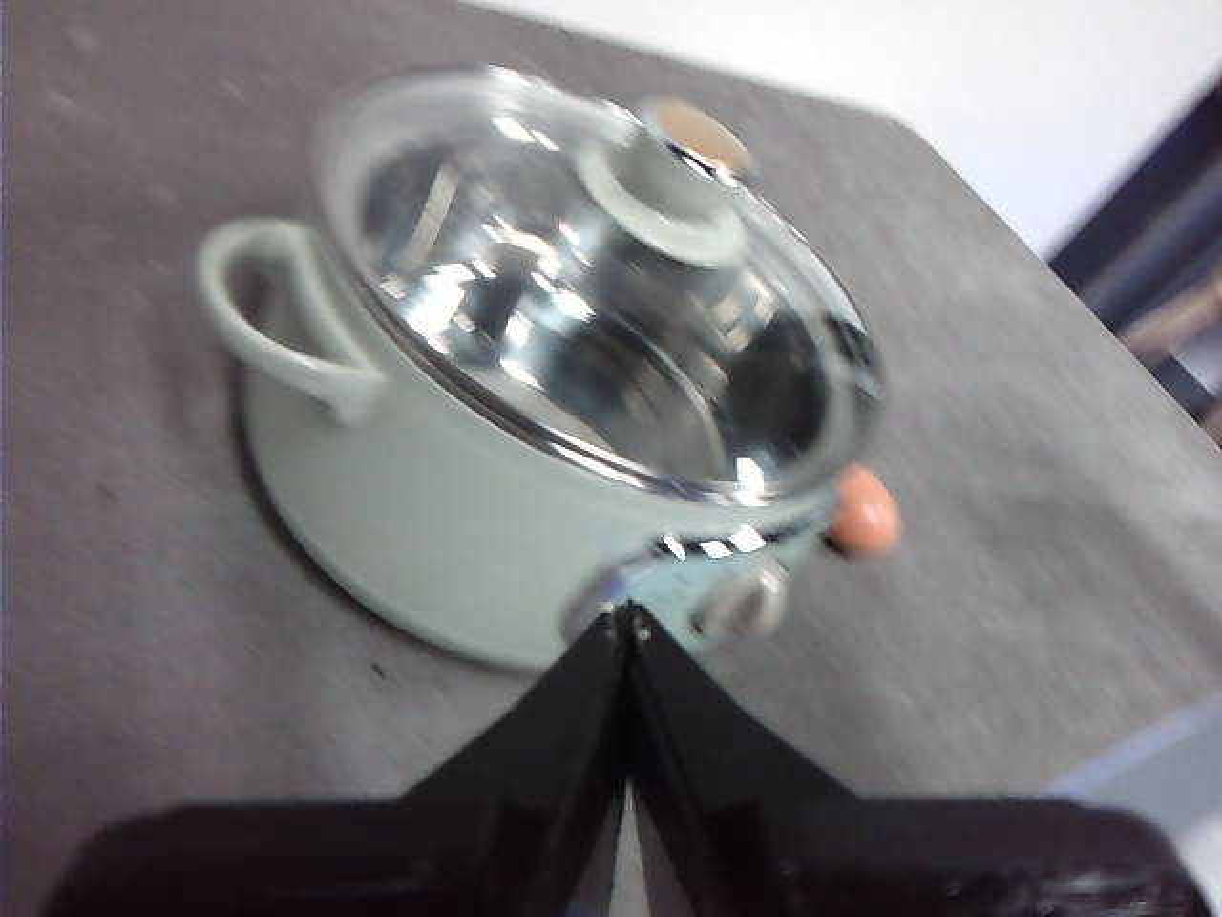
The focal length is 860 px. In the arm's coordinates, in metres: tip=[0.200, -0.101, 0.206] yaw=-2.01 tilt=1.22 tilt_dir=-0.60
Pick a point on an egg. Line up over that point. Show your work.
Egg: pixel (867, 511)
Going straight down, the gripper lands: below the picture
Error right in the picture ~ 0.231 m
Error up in the picture ~ 0.269 m
Picture right, in the arm's axes = (cos(yaw), sin(yaw)) = (cos(-2.01), sin(-2.01)) = (-0.425, -0.905)
Picture up, in the arm's axes = (-sin(yaw), cos(yaw)) = (0.905, -0.425)
Move = error right * picture right + error up * picture up = 0.231 * (-0.425, -0.905) + 0.269 * (0.905, -0.425) = (0.145, -0.323) m
Goal = tip + move = (0.200, -0.101) + (0.145, -0.323) = (0.345, -0.424) m
Length of the move = sqrt(0.145**2 + (-0.323)**2) = 0.354 m
Lined up before the move (within 0.02 m)? 0.354 >= 0.02, so no
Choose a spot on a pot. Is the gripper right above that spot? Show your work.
Pot: pixel (440, 499)
Going straight down, the gripper lands: below the picture
Error right in the picture ~ -0.018 m
Error up in the picture ~ 0.114 m
Picture right, in the arm's axes = (cos(yaw), sin(yaw)) = (cos(-2.01), sin(-2.01)) = (-0.425, -0.905)
Picture up, in the arm's axes = (-sin(yaw), cos(yaw)) = (0.905, -0.425)
Move = error right * picture right + error up * picture up = -0.018 * (-0.425, -0.905) + 0.114 * (0.905, -0.425) = (0.111, -0.032) m
Goal = tip + move = (0.200, -0.101) + (0.111, -0.032) = (0.311, -0.133) m
Length of the move = sqrt(0.111**2 + (-0.032)**2) = 0.116 m
Lined up (within 0.02 m)? 0.116 >= 0.02, so no
